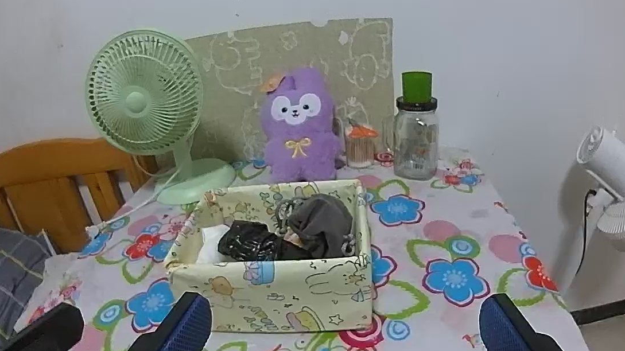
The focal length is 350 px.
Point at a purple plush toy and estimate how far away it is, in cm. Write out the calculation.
Location: (297, 112)
Edge pixels: (263, 129), (332, 121)
Apparent size = √((332 - 263)² + (129 - 121)²) = 69 px
Physical size ≈ 12.7 cm
Distance = focal length × physical size / apparent size = 350 × 12.7 / 69 = 64.4 cm
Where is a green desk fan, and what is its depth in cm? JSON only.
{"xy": [144, 89], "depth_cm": 45.9}
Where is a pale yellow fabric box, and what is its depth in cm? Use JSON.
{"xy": [301, 293], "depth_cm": 30.9}
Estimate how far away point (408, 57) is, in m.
0.65
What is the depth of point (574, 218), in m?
0.82
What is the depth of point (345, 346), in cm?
32.8
